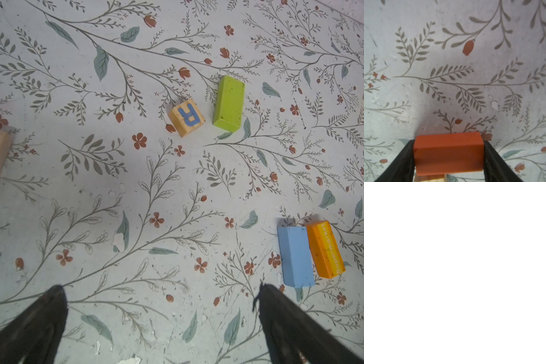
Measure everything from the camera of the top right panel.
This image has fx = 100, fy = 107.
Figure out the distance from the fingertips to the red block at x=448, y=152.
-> 0.4 inches
